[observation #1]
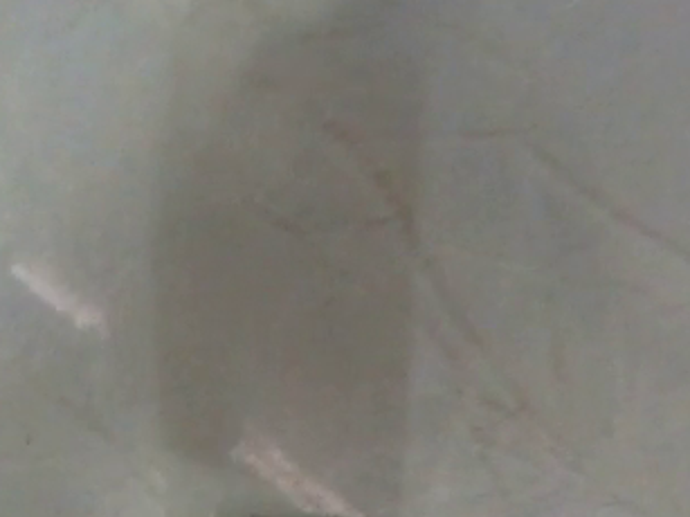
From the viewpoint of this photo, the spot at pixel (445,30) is 118 mm away.
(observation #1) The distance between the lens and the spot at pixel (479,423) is 129 mm.
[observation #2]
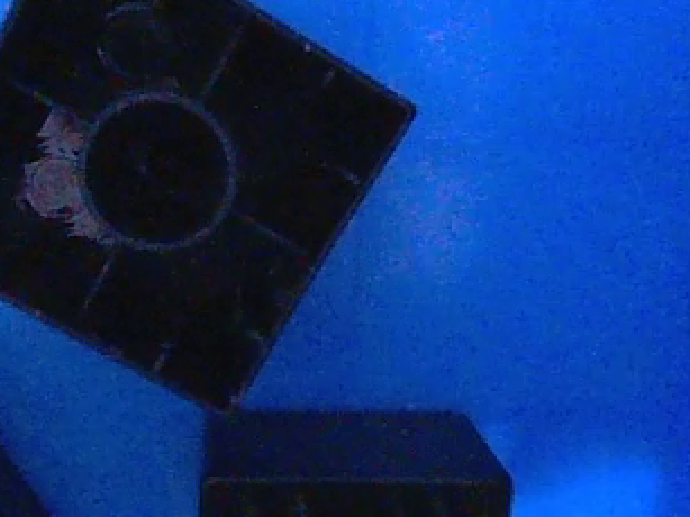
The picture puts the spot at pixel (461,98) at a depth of 100 mm.
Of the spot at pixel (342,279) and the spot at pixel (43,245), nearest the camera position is the spot at pixel (43,245).
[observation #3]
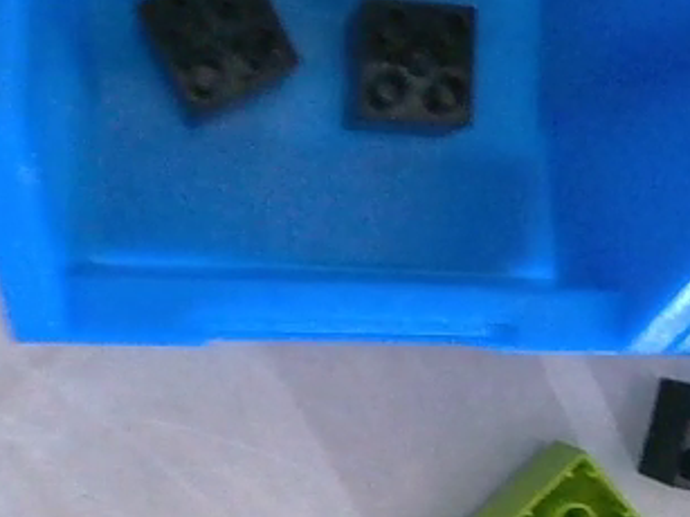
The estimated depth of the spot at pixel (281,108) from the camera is 250 mm.
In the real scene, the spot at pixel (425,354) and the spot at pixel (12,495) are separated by 123 mm, point to point.
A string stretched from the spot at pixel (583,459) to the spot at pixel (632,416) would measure 37 mm.
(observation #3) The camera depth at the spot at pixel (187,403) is 246 mm.
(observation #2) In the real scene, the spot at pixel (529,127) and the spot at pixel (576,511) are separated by 49 mm, point to point.
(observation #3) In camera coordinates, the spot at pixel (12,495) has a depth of 236 mm.
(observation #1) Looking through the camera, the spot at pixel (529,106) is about 120 mm away.
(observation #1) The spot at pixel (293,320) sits 126 mm from the camera.
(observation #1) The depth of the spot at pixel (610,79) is 119 mm.
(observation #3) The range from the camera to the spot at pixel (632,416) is 273 mm.
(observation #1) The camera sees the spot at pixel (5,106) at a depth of 121 mm.
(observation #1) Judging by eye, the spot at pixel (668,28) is 118 mm from the camera.
